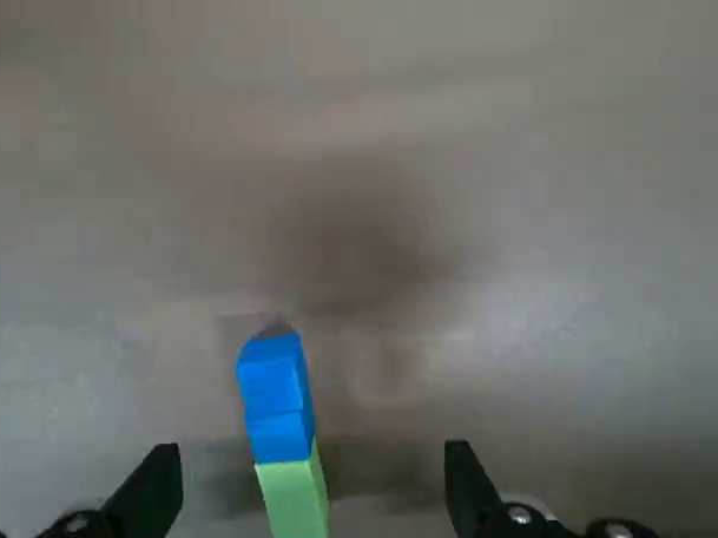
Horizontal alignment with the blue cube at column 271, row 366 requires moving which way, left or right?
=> left
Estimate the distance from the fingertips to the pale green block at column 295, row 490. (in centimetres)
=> ~1.6 centimetres
